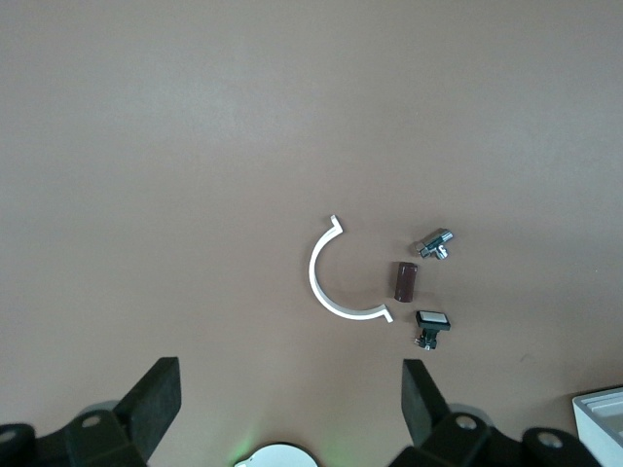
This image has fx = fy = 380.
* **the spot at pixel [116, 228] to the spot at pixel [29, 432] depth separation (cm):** 54
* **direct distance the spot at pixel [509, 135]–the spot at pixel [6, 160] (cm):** 81
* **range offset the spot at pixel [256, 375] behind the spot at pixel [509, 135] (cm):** 11
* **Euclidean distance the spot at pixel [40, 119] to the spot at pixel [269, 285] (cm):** 46
